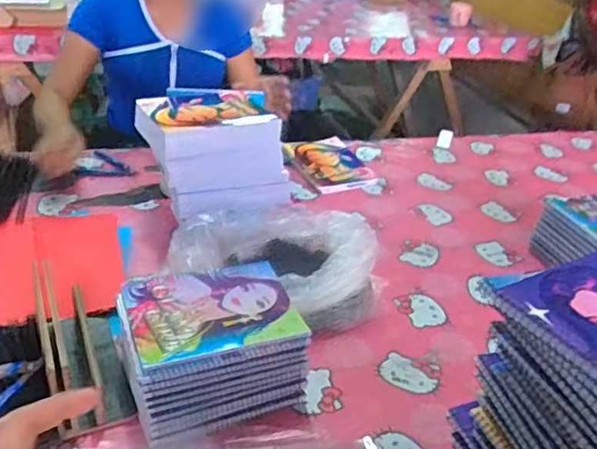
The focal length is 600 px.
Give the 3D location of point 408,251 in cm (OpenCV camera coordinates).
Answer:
(20.3, 5.1, 110.5)

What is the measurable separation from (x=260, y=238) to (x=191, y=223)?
4.94 inches

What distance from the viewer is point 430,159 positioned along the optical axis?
1.458 meters

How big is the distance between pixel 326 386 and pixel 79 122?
38.58 inches

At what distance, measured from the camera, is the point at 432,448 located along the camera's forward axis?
73.1cm

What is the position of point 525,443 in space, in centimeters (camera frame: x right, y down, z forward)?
(18.4, 17.7, 48.4)

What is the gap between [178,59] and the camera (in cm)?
143.5

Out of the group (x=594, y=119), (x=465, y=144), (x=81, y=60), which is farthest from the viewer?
(x=594, y=119)

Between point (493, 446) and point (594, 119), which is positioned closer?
point (493, 446)

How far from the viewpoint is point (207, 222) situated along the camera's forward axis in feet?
3.101

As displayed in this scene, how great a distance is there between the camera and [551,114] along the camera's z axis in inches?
104.75

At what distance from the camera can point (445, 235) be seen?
115.0 cm

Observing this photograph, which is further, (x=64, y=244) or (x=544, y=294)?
(x=64, y=244)

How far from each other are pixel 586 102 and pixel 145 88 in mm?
1880

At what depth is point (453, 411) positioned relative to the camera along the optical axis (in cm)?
56.6

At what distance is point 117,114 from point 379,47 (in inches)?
52.48

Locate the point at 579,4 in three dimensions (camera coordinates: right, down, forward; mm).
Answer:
(1047, -820, 2228)

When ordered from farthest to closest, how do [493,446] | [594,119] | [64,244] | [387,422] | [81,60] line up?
[594,119], [81,60], [64,244], [387,422], [493,446]

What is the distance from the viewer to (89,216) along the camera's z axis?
1.092m

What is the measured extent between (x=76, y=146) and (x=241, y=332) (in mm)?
655

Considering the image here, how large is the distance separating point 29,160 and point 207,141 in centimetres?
46.0

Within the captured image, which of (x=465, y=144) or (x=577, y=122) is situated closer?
(x=465, y=144)

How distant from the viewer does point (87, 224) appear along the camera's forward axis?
3.489 ft
